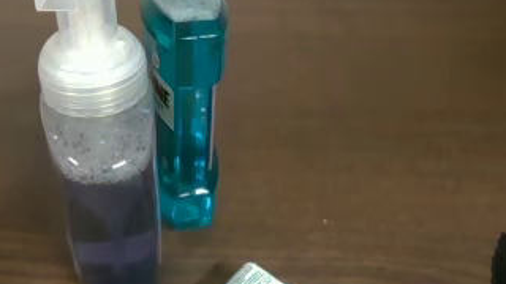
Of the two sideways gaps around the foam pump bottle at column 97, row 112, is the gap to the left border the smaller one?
Yes.
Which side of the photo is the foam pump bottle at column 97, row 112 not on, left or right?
Right.
